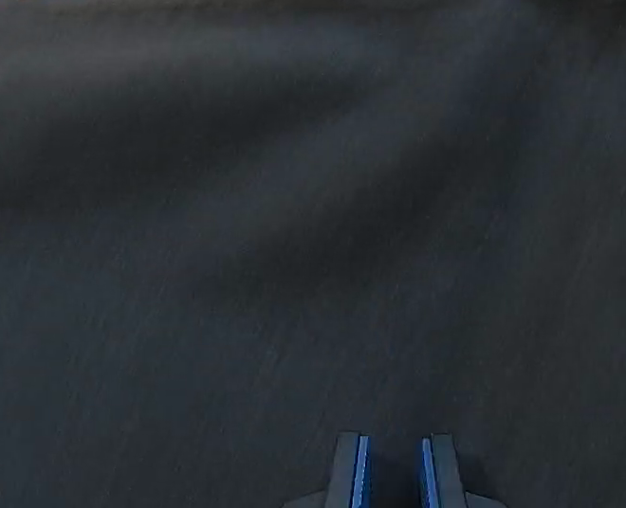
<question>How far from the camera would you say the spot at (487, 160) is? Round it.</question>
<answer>approx. 14 centimetres</answer>
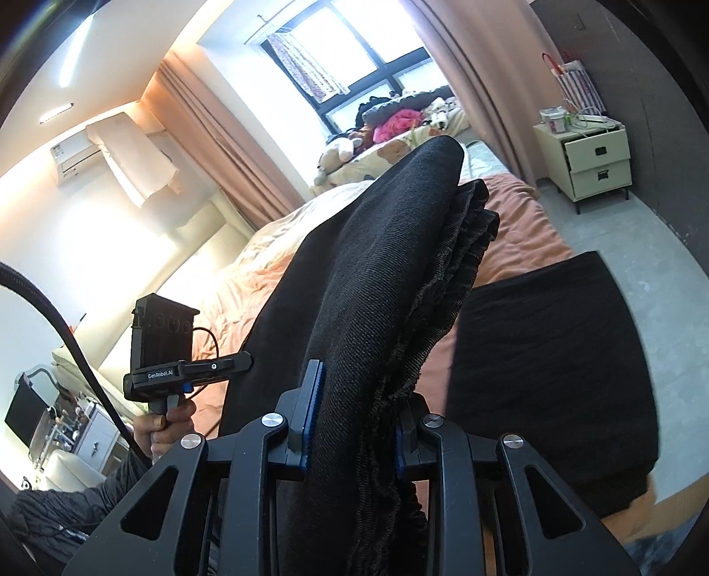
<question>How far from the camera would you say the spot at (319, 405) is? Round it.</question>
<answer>approx. 9 centimetres</answer>
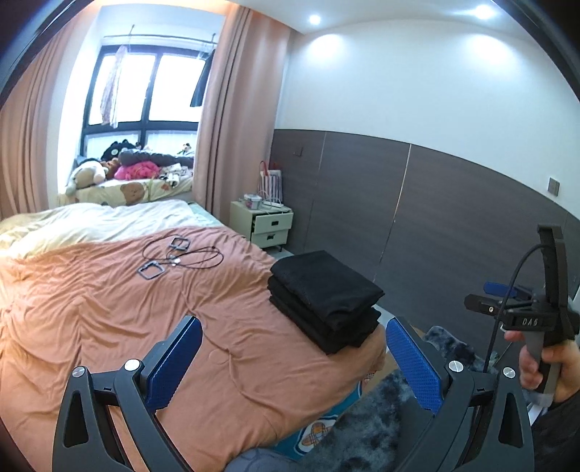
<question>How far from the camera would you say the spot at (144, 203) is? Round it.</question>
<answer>approx. 132 centimetres</answer>
